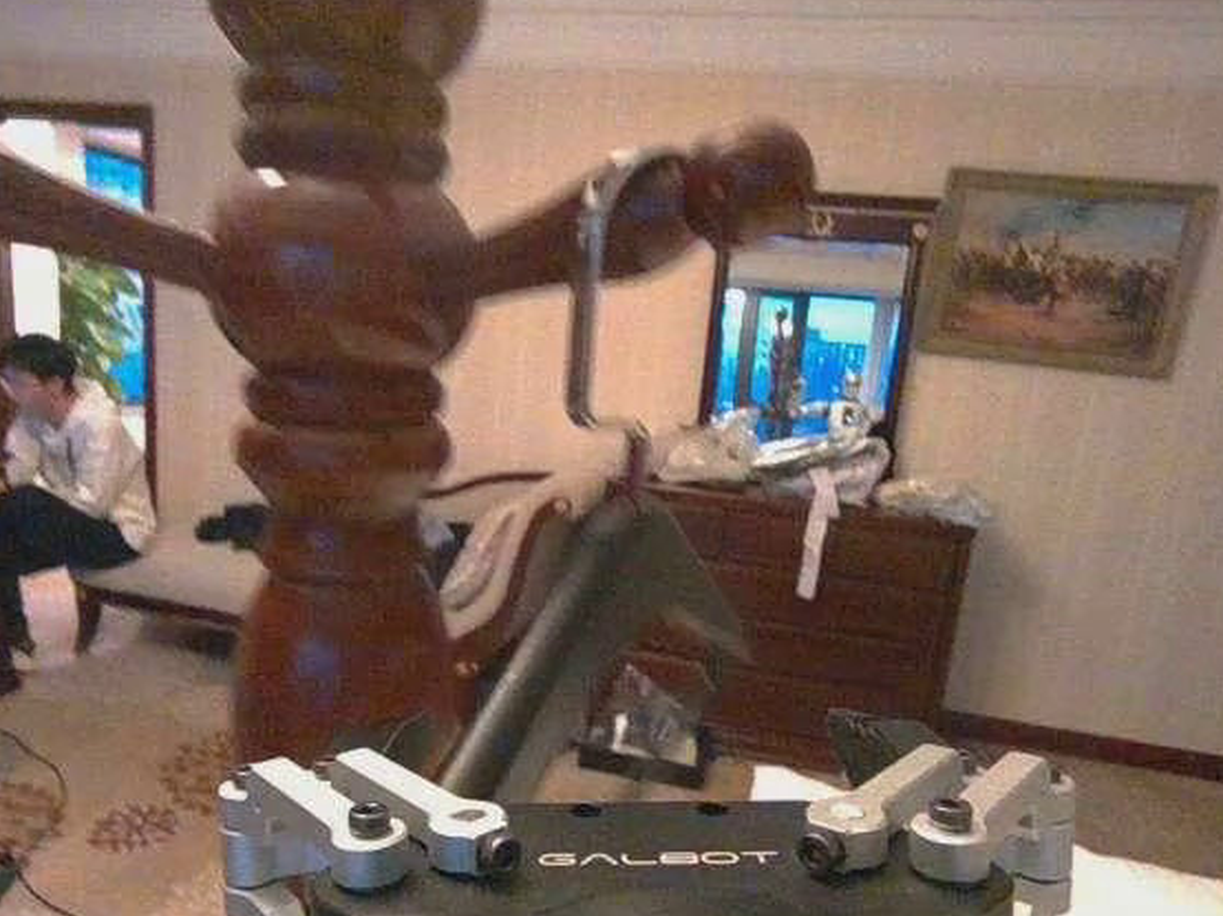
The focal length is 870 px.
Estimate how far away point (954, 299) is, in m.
3.034
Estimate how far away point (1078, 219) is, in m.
2.906
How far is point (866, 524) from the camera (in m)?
2.754
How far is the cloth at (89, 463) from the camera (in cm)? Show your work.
True span ≈ 36.8 cm
Edges: (68, 504), (119, 409)
Span in the image = √((119 - 68)² + (504 - 409)²) = 108 px
Distance = focal length · true span / span in the image = 870 · 36.8 / 108 = 296.4 cm
